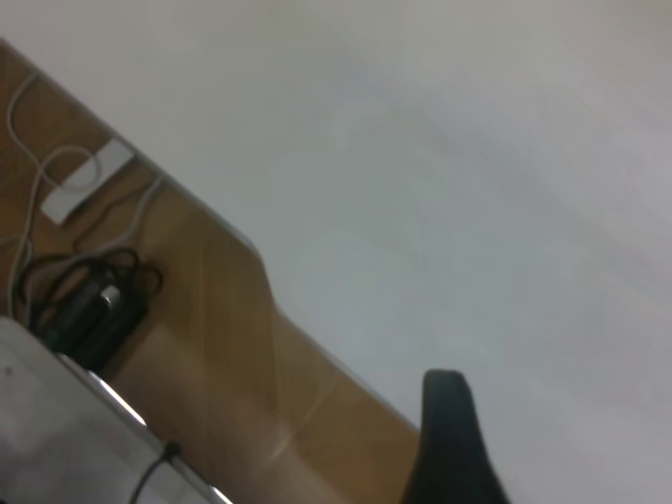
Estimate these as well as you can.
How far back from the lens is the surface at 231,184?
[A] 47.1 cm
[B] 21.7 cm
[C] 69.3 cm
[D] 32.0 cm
A
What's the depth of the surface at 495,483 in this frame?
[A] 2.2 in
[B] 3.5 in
B
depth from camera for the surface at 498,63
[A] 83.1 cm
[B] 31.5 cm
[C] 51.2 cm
C
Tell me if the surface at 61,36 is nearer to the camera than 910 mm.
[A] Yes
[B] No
A
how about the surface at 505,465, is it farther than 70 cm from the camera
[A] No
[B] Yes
A
